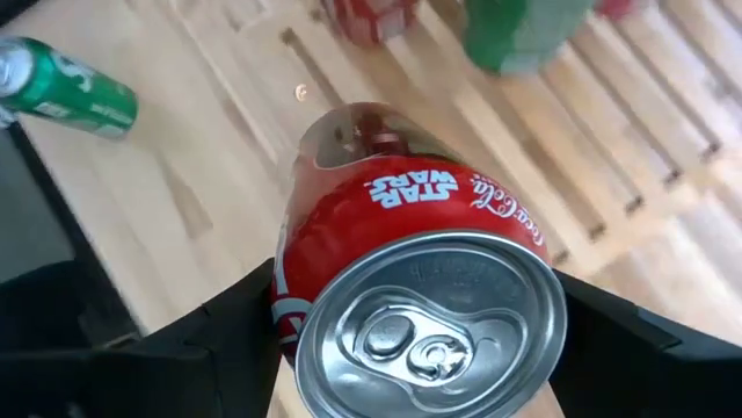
### Across the image, toward the red Coke can at pixel (421, 307), which way does the green can at pixel (55, 88) need to go? Left or right?
Right

### When the green can at pixel (55, 88) is the comparison point, does the red Coke can at pixel (421, 307) sit farther from the camera or closer to it?
Closer

### Which direction on screen, down or up, brings the red Coke can at pixel (421, 307) to the green can at pixel (55, 88)?
Up

